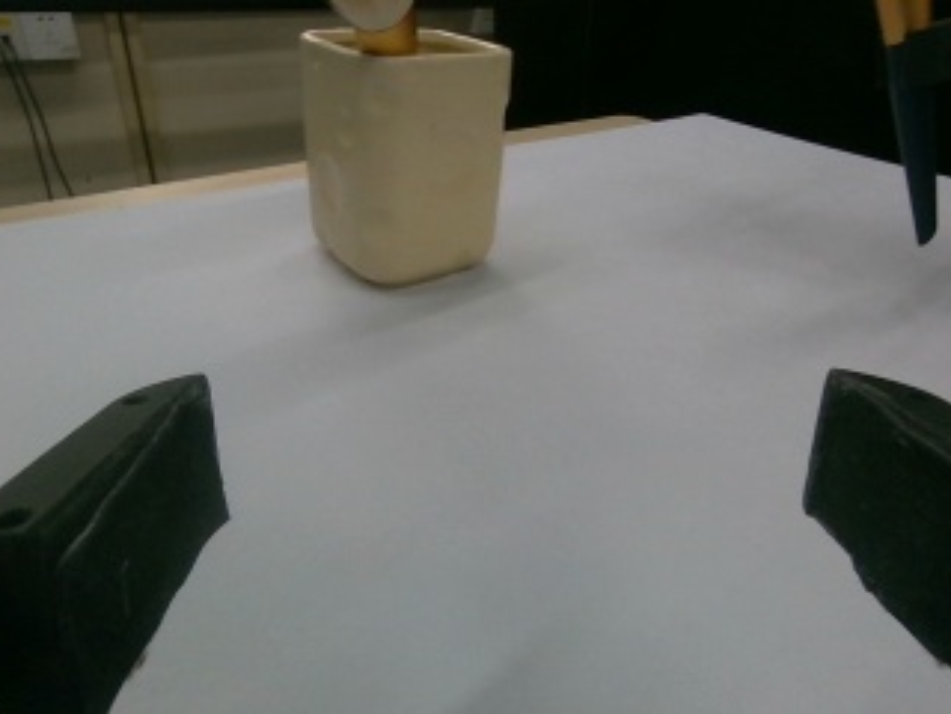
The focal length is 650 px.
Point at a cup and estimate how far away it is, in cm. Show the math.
Pixel: (402, 111)
Edge pixels: (405, 58), (405, 284)
Size in pixels = 284 − 58 = 226 px
True size ≈ 10.4 cm
Distance = focal length × true size ÷ size in pixels = 650 × 10.4 ÷ 226 = 29.9 cm
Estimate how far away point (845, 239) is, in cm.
41.6
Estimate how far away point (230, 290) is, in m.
0.317
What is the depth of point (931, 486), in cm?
6.5
